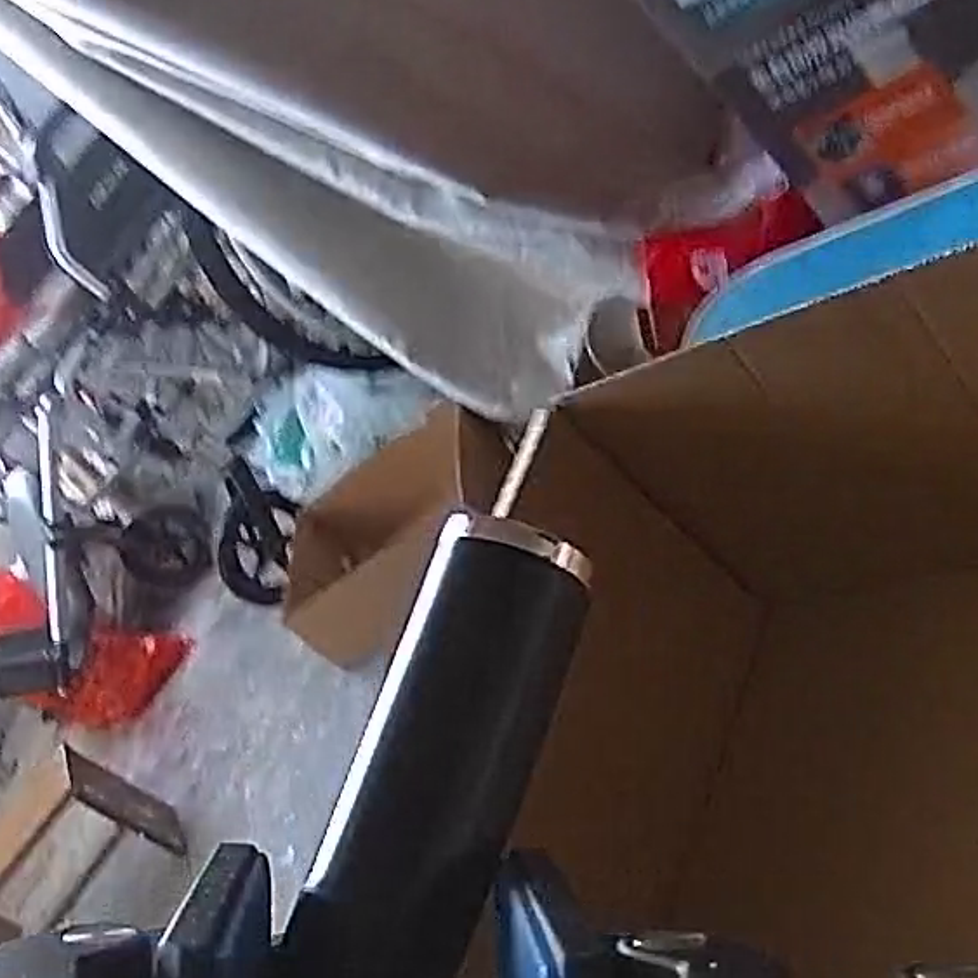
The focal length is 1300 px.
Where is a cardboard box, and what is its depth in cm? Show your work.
Pixel: (351, 617)
Opposite edges: (305, 640), (463, 412)
Span in pixels = sqrt((463 - 305)^2 + (640 - 412)^2) = 277 px
Real span ≈ 34.5 cm
Distance from the camera = focal length * real span / span in pixels = 1300 * 34.5 / 277 = 161.9 cm
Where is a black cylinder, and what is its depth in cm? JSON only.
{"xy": [400, 883], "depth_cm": 16.0}
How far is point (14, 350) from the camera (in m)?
1.915
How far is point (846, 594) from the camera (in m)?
0.413
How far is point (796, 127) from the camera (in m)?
1.039
